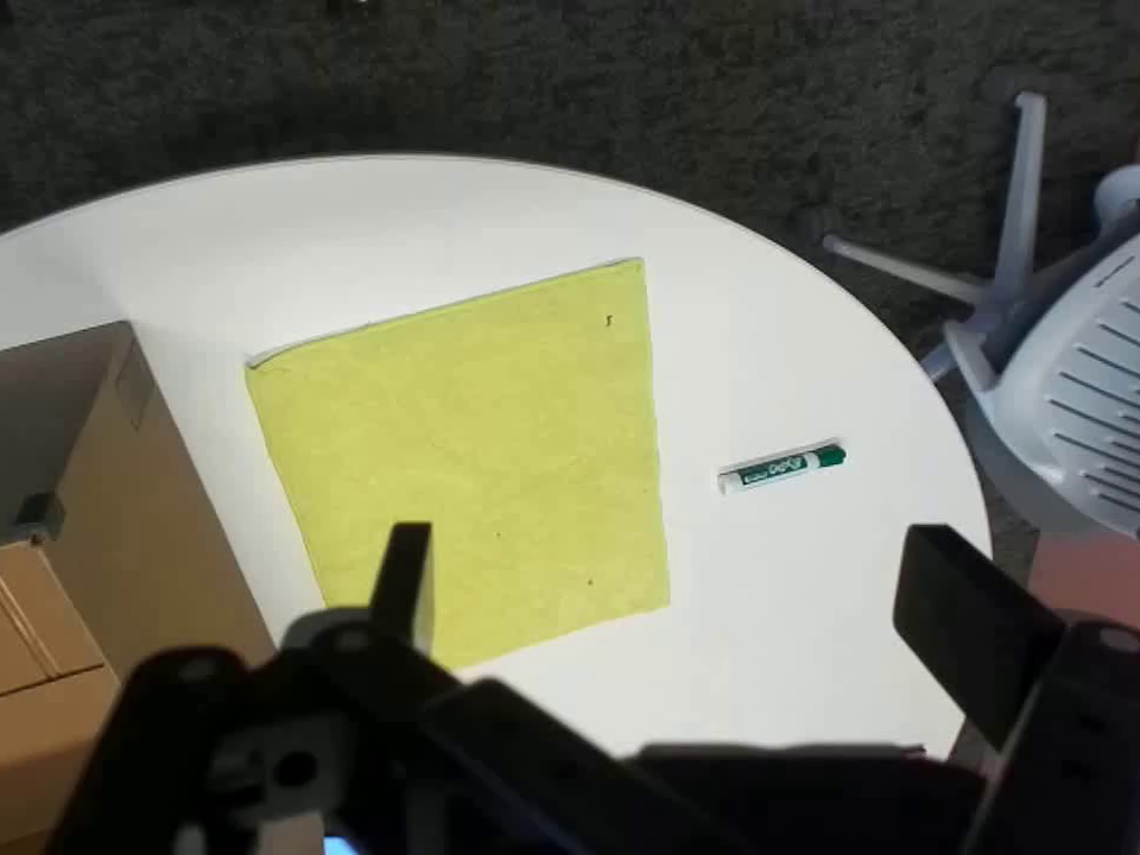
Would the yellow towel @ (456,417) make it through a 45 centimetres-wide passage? yes
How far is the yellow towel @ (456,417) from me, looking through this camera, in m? 0.702 metres
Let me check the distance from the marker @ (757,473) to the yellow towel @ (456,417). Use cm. 29.0 centimetres
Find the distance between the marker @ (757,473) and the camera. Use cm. 79.7 centimetres
